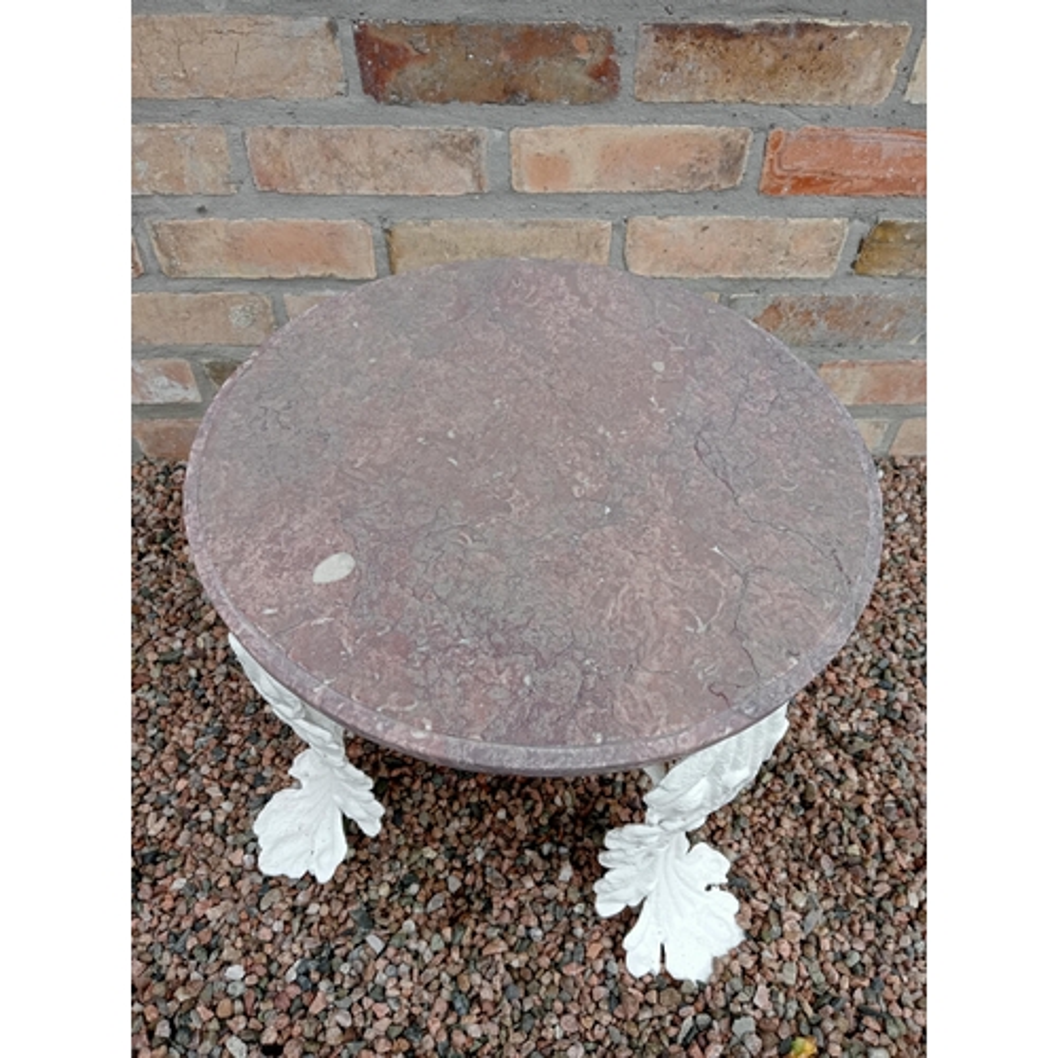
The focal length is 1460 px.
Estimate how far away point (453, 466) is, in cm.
101.2
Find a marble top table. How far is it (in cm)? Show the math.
Position in the image: (534, 521)
Edge pixels: (191, 496), (877, 546)
Size in the image = √((877 - 191)² + (546 - 496)²) = 688 px
True size ≈ 46.5 cm
Depth = focal length × true size / size in the image = 1460 × 46.5 / 688 = 98.7 cm
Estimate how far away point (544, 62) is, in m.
1.16
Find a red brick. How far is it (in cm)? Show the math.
Position in the image: (769, 62)
Edge pixels: (635, 64), (898, 60)
Size in the image = √((898 - 635)² + (64 - 60)²) = 263 px
True size ≈ 21.1 cm
Depth = focal length × true size / size in the image = 1460 × 21.1 / 263 = 117.1 cm
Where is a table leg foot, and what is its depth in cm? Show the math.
Position in the image: (680, 864)
Edge pixels: (640, 976), (783, 707)
Size in the image = √((783 - 640)² + (976 - 707)²) = 305 px
True size ≈ 24.0 cm
Depth = focal length × true size / size in the image = 1460 × 24.0 / 305 = 114.9 cm
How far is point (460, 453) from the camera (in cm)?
101.8
